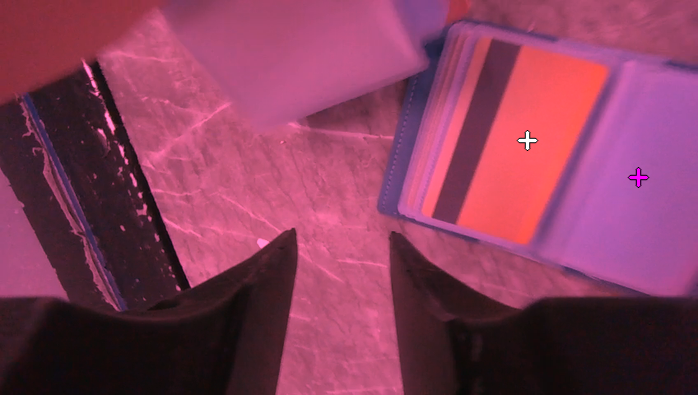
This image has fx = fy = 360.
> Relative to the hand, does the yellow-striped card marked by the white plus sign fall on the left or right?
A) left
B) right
B)
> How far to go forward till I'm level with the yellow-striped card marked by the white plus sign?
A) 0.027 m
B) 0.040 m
B)
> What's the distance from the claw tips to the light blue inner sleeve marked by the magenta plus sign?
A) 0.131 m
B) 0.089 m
A)
